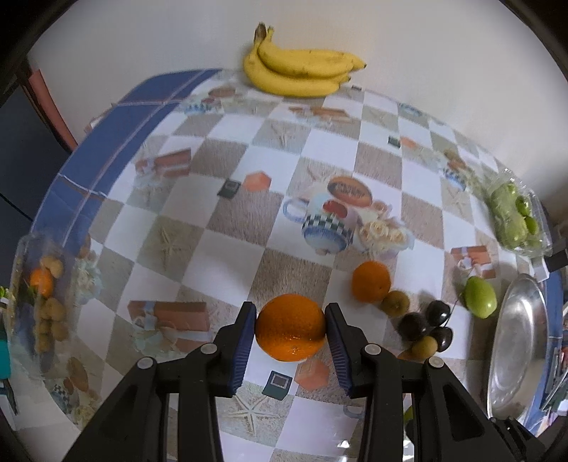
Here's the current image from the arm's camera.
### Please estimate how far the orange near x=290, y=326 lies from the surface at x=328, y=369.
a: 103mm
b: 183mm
a

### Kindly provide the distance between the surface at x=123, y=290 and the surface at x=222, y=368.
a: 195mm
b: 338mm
a

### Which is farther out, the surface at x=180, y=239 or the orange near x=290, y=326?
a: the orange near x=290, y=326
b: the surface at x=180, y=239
b

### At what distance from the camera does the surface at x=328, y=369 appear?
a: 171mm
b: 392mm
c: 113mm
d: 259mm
a

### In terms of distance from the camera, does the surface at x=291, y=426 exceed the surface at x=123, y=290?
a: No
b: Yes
a

